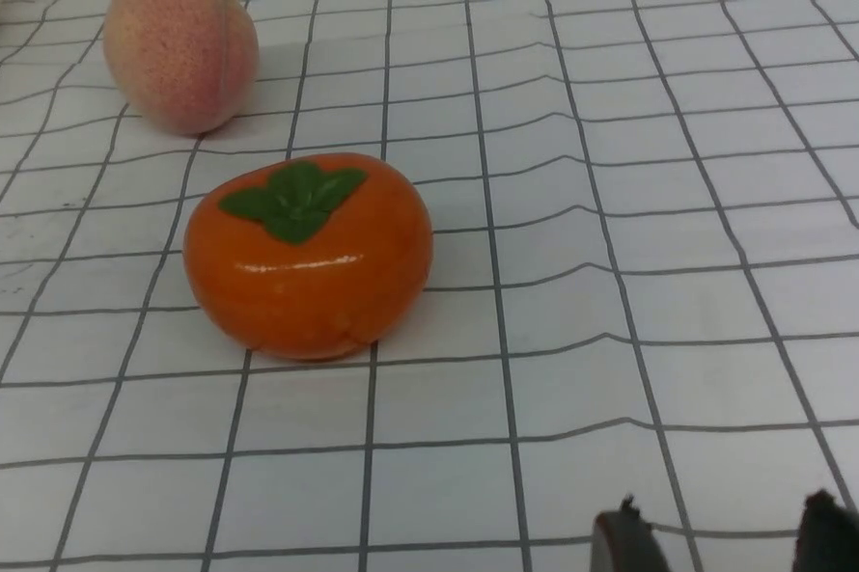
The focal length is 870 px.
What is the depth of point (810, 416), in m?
0.274
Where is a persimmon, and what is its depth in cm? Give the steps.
Pixel: (309, 232)
Edges: (194, 295), (431, 222)
Apparent size = √((431 - 194)² + (295 - 222)²) = 248 px
Actual size ≈ 8.5 cm
Distance = focal length · actual size / apparent size = 870 · 8.5 / 248 = 29.8 cm
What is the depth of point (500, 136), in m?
0.419
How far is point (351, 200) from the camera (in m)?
0.292
